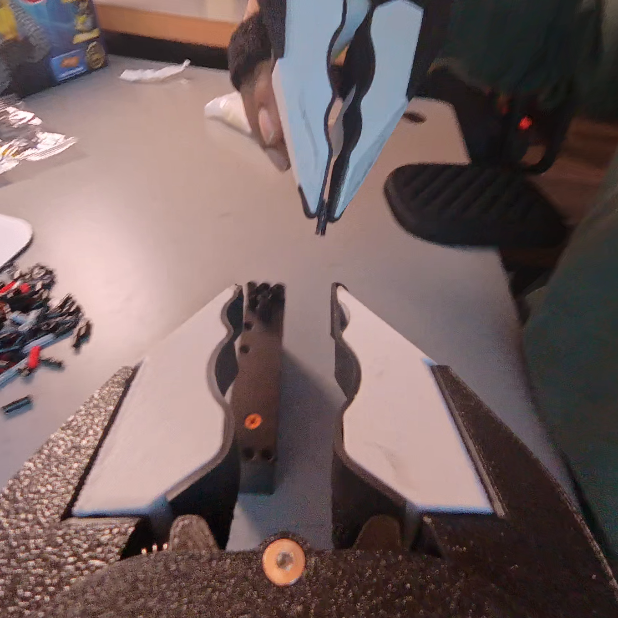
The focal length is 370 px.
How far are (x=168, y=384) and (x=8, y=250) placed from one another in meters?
0.308

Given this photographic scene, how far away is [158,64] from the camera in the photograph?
0.598m

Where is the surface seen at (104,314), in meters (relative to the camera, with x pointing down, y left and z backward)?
(0.005, 0.154, -0.269)

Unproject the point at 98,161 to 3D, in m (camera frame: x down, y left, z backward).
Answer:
(-0.159, 0.231, -0.403)

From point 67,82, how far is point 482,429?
0.677 metres

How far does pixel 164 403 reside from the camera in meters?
0.081

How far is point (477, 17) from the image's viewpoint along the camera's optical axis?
27.2cm

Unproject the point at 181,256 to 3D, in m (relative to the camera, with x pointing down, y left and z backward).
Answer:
(-0.044, 0.112, -0.319)

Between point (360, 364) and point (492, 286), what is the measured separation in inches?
11.05

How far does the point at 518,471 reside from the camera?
0.227 ft

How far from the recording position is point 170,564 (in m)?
0.049

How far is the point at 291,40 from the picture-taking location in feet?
0.531

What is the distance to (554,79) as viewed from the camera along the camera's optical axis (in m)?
0.318

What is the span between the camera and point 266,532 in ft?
0.613

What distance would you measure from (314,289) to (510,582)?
264 millimetres

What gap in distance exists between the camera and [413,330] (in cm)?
29.1
